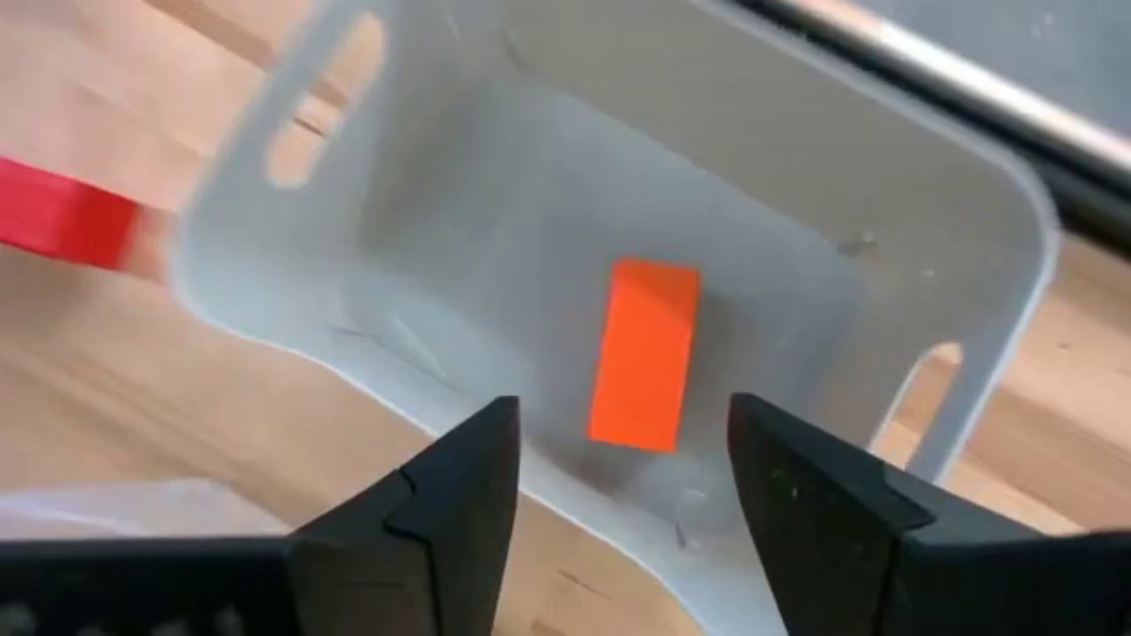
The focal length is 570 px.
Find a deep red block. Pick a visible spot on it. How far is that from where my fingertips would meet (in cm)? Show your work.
Where the fingertips would meet: at (631, 417), depth ≈ 10.9 cm
Deep red block: at (60, 228), depth ≈ 20.3 cm
Forward = object depth - fingertip depth = 20.3 - 10.9 = 9.4 cm
Right of the fingertips ≈ -19.5 cm
Down from the fingertips ≈ -5.1 cm
Distance = sqrt(forward^2 + right^2 + down^2) = sqrt(9.4^2 + (-19.5)^2 + (-5.1)^2) = 22.2 cm
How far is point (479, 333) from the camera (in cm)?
22.2
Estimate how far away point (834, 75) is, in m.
0.145
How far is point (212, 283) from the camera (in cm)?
15.4
